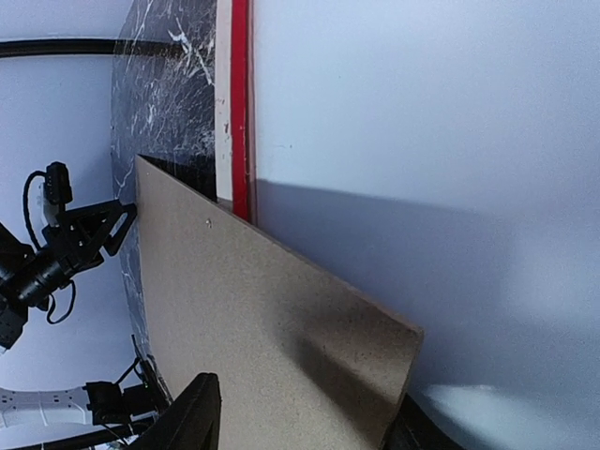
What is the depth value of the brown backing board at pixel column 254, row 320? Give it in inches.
around 5.0 inches
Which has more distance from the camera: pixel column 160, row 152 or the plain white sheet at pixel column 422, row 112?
pixel column 160, row 152
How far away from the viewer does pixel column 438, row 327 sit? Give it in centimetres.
around 8.6 centimetres
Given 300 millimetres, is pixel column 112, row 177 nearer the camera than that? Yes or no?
no
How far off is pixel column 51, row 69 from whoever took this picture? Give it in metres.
around 0.539 metres
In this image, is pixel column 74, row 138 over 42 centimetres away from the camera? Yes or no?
yes
